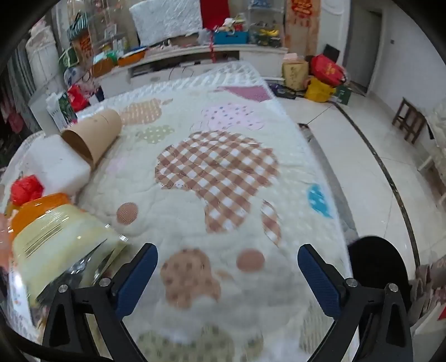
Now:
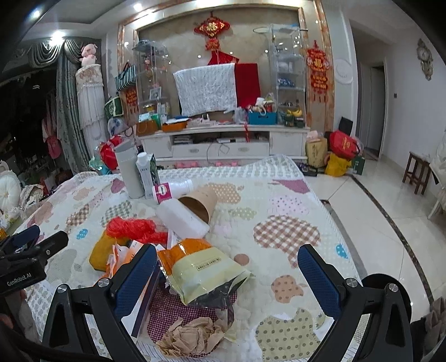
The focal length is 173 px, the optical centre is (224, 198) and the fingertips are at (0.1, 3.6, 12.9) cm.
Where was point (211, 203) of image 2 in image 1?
[99, 131]
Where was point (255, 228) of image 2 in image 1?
[161, 156]
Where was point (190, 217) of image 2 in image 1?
[60, 159]
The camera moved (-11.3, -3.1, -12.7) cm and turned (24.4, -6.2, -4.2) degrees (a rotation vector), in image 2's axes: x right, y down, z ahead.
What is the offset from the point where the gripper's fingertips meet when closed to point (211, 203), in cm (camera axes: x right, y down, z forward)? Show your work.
Same point in image 1: (99, 131)
Lens distortion: too large to triangulate
Estimated depth ≈ 33.1 cm
Right of the camera ≈ -2.6 cm
Down from the camera ≈ 1.1 cm
From the fingertips = (right, down, depth) − fingertips = (-2.6, 1.1, 33.1) − (0.1, 3.6, 12.9) = (-2.7, -2.5, 20.2) cm
Would the fingertips close on that exact spot? no
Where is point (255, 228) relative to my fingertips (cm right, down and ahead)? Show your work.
Same point in image 1: (161, 156)
Lens distortion: small
Corrected for the turn = (161, 156) rotated by (-24.4, 6.2, 4.2) degrees = (183, 227)
Disparity in x = 183 − 255 = -72 px
Pixels from centre = 183 − 224 = -41 px
Depth = (focal length × move right − pixels from centre × move ahead) / disparity = (173 × (-11.3) − (-41) × (-12.7)) / (-72) = (-1954.9 − 520.7) / (-72) = -2475.6 / (-72) = 34.4 cm
Right of the camera ≈ 6.4 cm
Down from the camera ≈ 6.2 cm
From the fingertips = (right, down, depth) − fingertips = (6.4, 6.2, 34.4) − (0.1, 3.6, 12.9) = (6.3, 2.6, 21.5) cm
Would the fingertips close on that exact spot? no
